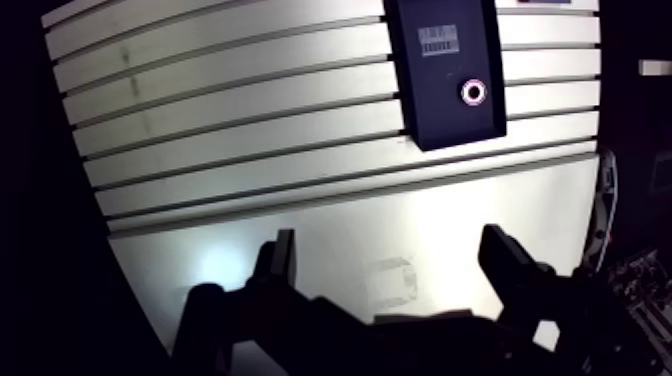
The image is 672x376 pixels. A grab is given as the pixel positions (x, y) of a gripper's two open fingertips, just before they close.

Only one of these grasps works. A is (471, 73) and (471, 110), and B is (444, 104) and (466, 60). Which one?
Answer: A

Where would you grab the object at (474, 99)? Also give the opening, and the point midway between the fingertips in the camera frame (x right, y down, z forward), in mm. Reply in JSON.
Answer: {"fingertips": [[464, 111], [479, 71]], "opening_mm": 59, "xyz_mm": [197, -132, 464]}

